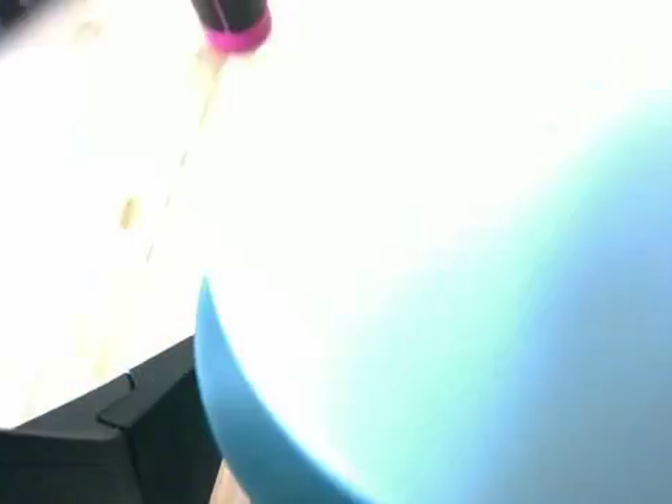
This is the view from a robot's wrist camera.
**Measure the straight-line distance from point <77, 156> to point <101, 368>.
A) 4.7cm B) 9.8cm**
B)

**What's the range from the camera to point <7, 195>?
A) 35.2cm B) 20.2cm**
B)

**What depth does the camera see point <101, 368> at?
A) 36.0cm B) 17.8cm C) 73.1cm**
B)

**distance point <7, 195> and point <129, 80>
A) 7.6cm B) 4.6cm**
A)

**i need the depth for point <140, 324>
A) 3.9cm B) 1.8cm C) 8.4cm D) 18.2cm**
D)

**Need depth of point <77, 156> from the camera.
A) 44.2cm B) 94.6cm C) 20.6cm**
C)

